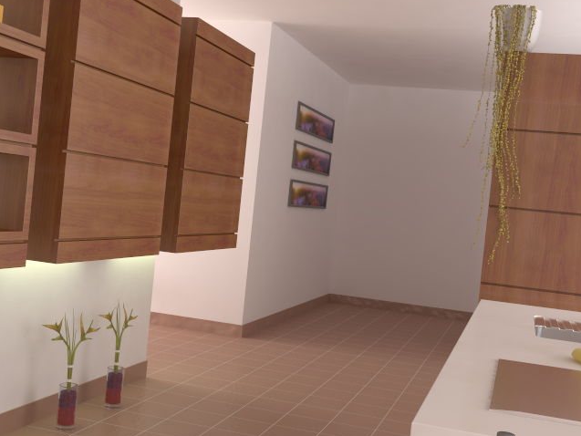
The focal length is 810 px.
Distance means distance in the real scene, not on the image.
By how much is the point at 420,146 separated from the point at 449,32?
2.96 m

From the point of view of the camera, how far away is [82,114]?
3.12 meters

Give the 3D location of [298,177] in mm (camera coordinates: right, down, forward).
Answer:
(76, -378, 7533)

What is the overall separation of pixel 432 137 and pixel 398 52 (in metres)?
2.05

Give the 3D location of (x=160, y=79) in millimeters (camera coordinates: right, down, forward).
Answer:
(-604, -639, 3736)

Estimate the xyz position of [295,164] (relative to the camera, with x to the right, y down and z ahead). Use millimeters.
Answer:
(41, -484, 7347)

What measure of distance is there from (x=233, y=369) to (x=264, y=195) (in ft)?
5.97

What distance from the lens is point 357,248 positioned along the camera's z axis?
9.19 m

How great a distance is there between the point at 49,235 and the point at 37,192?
172mm

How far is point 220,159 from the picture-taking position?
457cm

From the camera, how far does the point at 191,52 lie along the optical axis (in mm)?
4096

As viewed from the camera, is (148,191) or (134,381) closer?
(148,191)

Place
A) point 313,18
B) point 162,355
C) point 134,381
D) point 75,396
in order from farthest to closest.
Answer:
point 313,18 > point 162,355 > point 134,381 > point 75,396

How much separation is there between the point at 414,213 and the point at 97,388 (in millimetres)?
5446

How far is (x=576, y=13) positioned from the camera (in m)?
5.21

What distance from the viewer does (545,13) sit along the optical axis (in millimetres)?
5288

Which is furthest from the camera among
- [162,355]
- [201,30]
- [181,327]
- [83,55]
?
[181,327]

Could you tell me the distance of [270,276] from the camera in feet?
23.0

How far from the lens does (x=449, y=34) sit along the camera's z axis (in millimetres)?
6175

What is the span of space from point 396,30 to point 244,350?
8.80 feet

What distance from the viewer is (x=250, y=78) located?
16.1 feet

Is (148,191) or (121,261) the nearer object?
(148,191)

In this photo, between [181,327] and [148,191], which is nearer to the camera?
[148,191]
